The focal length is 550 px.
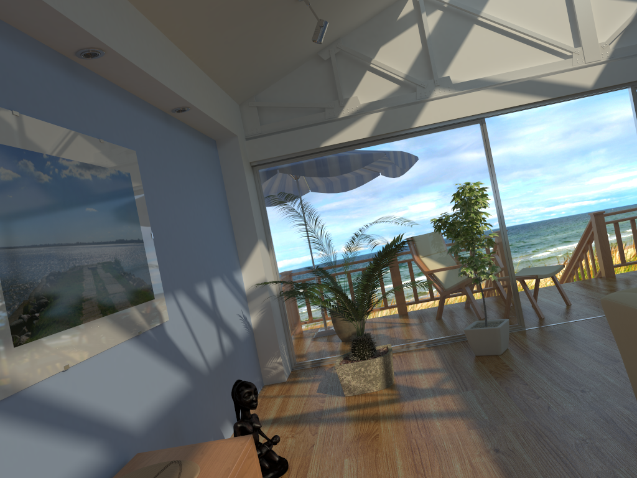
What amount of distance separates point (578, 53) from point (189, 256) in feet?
12.6

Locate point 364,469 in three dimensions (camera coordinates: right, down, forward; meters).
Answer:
(0.23, 1.17, 2.79)

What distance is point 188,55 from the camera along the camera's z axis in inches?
145

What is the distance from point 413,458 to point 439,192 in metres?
2.85

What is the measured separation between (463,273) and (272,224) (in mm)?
1838

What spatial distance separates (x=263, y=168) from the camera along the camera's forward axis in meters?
5.26

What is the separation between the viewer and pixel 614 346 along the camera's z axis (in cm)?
402

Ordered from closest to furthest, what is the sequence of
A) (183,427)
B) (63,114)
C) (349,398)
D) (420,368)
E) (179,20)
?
(63,114), (183,427), (179,20), (349,398), (420,368)

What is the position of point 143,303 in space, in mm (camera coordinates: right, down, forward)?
(-863, 317, 2720)

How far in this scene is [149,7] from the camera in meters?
2.94

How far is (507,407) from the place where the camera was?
3.24 meters

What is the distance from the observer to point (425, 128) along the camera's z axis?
503cm

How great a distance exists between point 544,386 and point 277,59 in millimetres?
3261

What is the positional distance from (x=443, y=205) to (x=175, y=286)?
281 cm

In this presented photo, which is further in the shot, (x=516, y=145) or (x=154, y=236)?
(x=516, y=145)

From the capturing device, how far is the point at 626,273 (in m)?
6.89

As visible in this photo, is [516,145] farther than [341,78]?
Yes

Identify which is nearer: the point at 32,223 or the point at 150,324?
the point at 32,223

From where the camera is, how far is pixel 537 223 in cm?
1133

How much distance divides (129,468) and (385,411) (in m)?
1.88

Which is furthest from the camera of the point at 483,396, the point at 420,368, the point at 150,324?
the point at 420,368

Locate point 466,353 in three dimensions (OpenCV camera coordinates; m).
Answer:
(1.23, 0.96, 4.61)

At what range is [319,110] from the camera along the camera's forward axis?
204 inches
